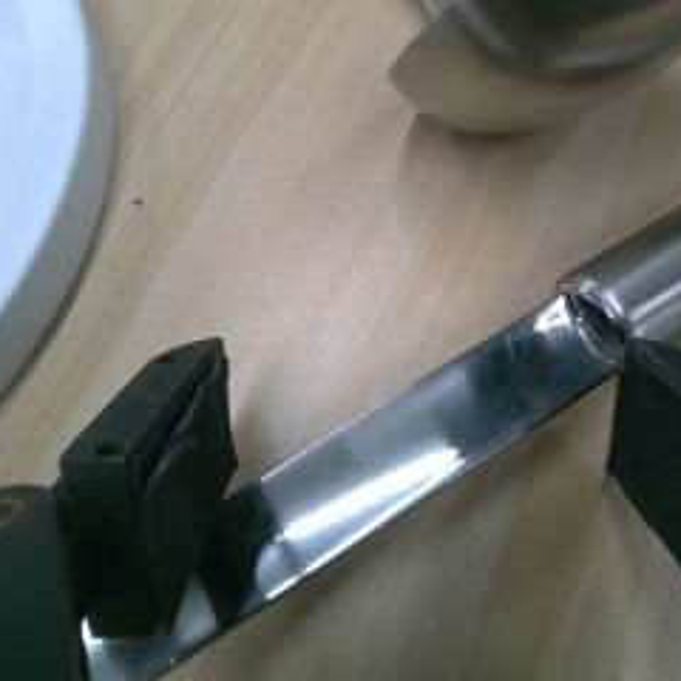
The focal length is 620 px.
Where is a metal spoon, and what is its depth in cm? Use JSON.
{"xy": [515, 63], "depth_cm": 9.7}
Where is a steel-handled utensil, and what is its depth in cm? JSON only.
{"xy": [665, 279], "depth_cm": 10.3}
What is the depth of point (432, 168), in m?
0.133
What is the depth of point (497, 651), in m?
0.097
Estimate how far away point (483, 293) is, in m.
0.122
